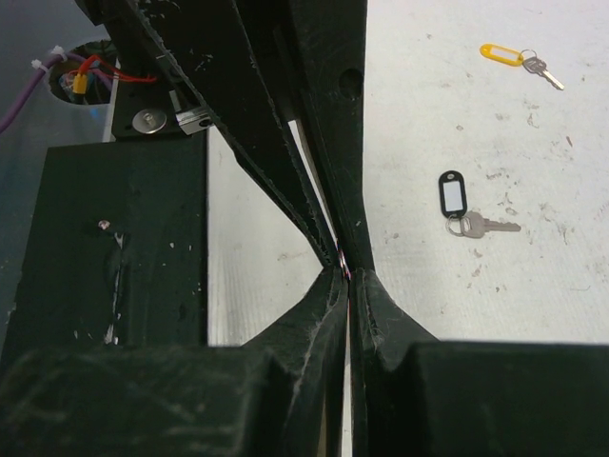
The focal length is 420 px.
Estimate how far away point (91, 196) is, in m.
0.34
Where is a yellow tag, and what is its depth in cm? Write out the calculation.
Pixel: (497, 52)
Opposite edges: (480, 47), (523, 61)
Apparent size = sqrt((523 - 480)^2 + (61 - 47)^2) = 45 px
True size ≈ 4.9 cm
Depth = focal length * true size / apparent size = 420 * 4.9 / 45 = 45.7 cm
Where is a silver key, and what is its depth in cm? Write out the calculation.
Pixel: (534, 64)
Opposite edges: (526, 59), (564, 86)
Apparent size = sqrt((564 - 526)^2 + (86 - 59)^2) = 47 px
True size ≈ 5.2 cm
Depth = focal length * true size / apparent size = 420 * 5.2 / 47 = 46.5 cm
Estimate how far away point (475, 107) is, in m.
0.42
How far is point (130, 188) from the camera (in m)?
0.35
